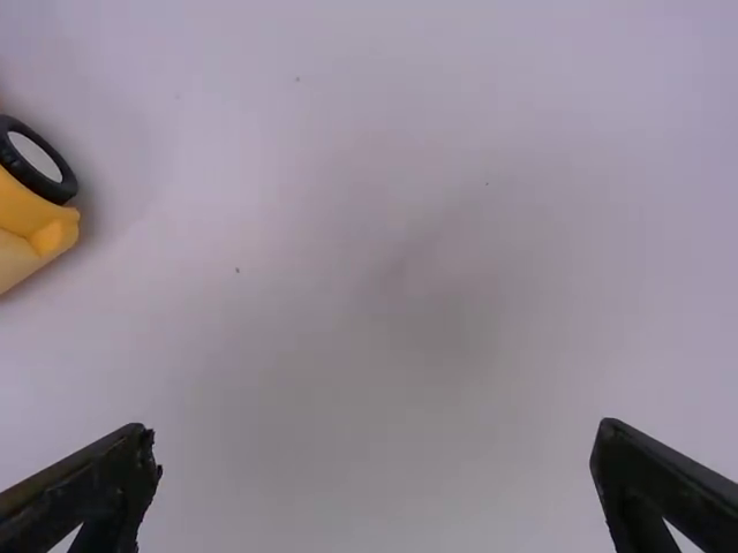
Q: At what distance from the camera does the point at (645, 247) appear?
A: Approximately 16.2 centimetres.
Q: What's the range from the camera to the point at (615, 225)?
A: Approximately 15.9 centimetres.
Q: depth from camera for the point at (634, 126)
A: Around 15.5 centimetres.
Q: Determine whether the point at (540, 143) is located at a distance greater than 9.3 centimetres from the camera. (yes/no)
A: yes
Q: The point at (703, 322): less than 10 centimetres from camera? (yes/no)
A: no
